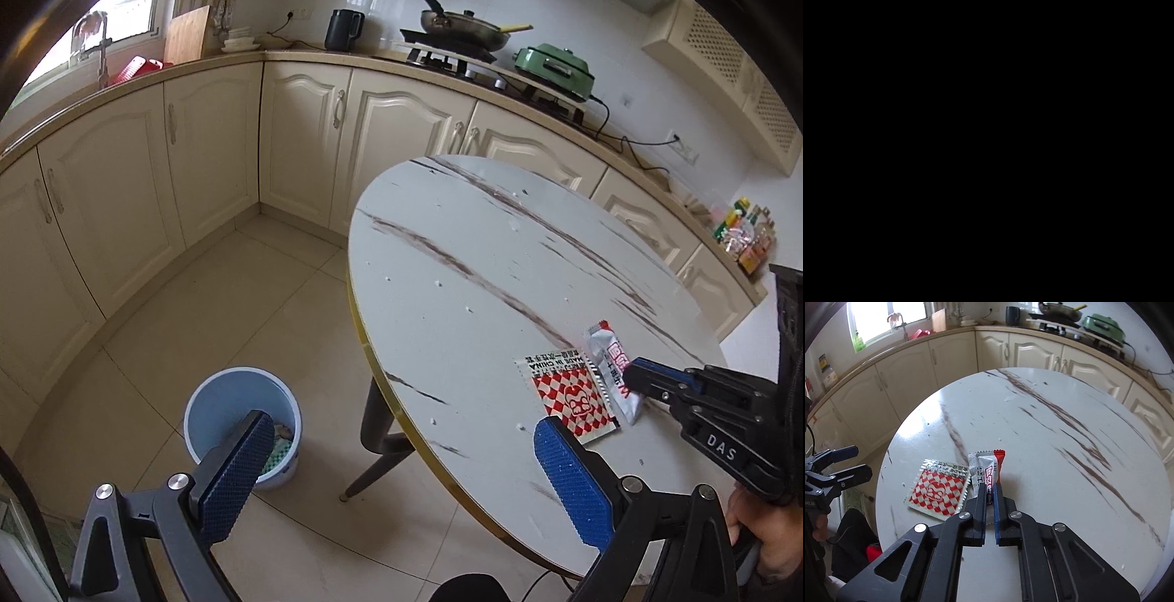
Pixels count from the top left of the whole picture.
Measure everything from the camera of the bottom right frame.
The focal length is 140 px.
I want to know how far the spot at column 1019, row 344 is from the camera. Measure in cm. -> about 71.8 cm
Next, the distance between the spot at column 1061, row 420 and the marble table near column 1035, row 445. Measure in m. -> about 0.076 m
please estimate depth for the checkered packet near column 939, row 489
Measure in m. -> about 0.135 m
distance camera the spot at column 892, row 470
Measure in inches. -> about 6.0 in
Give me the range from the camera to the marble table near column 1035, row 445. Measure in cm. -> about 17.0 cm
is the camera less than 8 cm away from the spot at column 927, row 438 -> no
